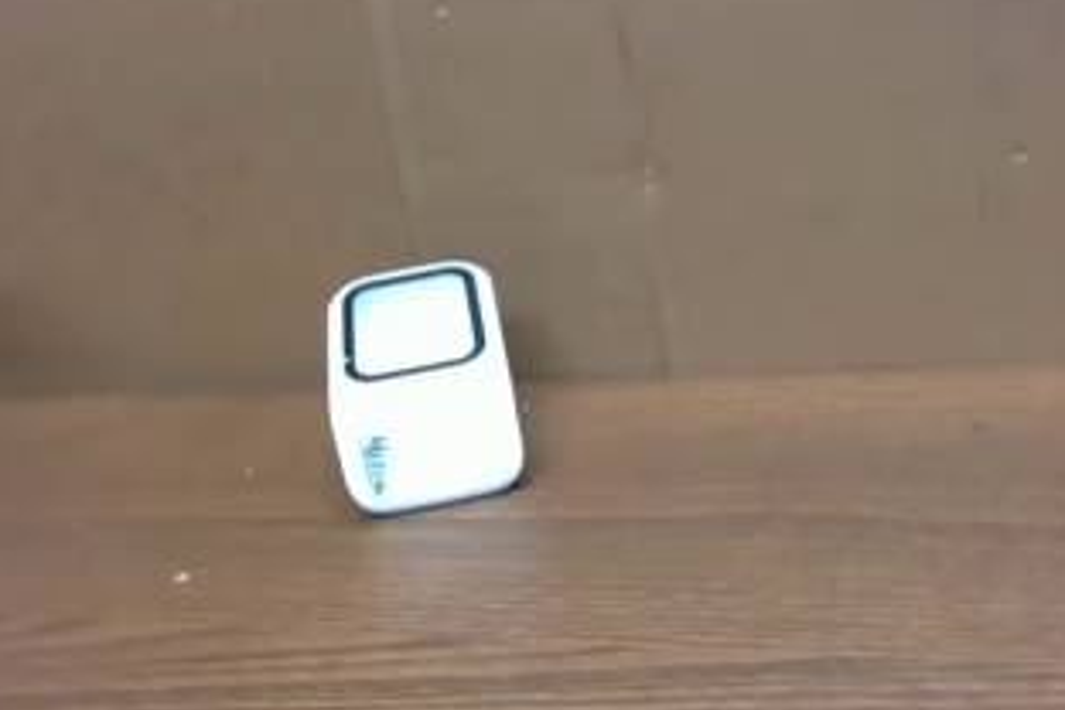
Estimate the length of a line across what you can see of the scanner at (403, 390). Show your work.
Physical size ≈ 8.9 cm
Opposite edges: (329, 406), (510, 369)
Size in pixels = √((510 − 329)² + (406 − 369)²) = 185 px
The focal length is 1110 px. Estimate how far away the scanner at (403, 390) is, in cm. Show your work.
Distance = focal length × physical size ÷ size in pixels = 1110 × 8.9 ÷ 185 = 53.4 cm
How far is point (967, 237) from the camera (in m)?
0.573
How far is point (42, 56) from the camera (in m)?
0.692
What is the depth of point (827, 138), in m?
0.572
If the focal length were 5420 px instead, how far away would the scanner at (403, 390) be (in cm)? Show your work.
Distance = focal length × physical size ÷ size in pixels = 5420 × 8.9 ÷ 185 = 260.7 cm
